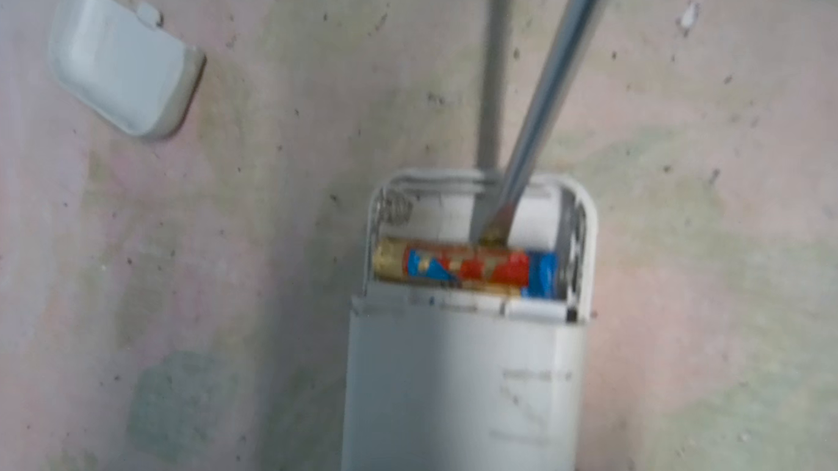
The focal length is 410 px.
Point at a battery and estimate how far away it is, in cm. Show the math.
Position in the image: (499, 271)
Edge pixels: (373, 258), (556, 276)
Apparent size = sqrt((556 - 373)**2 + (276 - 258)**2) = 184 px
Actual size ~ 4.2 cm
Depth = focal length * actual size / apparent size = 410 * 4.2 / 184 = 9.4 cm
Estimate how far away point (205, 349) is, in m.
0.126
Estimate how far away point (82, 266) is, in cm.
14.2
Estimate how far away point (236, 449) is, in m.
0.124
